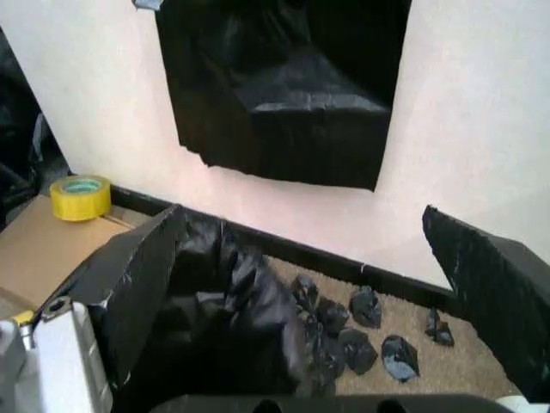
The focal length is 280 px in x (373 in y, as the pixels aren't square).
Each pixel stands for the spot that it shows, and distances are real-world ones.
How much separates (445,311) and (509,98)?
0.340 metres

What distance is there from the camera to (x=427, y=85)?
1.215ft

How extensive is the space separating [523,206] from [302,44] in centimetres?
37.4

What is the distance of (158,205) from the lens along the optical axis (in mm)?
699

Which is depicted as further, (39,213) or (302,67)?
(39,213)

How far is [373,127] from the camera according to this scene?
38.1cm

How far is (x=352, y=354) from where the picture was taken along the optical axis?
1.740 feet

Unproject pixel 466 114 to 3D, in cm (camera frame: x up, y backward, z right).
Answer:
(9.6, -37.2, 26.4)

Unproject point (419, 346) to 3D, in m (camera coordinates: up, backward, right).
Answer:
(-0.196, -0.526, 0.284)

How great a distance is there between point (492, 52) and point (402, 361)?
397mm

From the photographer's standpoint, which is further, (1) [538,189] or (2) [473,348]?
(2) [473,348]

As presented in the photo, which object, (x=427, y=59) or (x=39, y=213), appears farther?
(x=39, y=213)

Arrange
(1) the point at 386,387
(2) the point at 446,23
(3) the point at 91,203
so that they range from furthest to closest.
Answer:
(3) the point at 91,203, (1) the point at 386,387, (2) the point at 446,23

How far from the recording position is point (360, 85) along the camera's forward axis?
1.171 feet

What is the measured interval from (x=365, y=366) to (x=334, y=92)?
378mm

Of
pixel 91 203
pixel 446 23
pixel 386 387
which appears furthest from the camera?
pixel 91 203

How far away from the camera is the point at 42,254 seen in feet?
1.921

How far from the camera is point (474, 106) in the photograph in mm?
364

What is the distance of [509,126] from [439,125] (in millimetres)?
82

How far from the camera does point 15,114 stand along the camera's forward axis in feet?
2.367

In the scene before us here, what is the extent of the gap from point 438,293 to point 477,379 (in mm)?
122

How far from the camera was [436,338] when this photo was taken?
0.531 meters

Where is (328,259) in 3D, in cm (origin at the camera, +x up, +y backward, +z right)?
(-8.2, -60.3, 12.4)
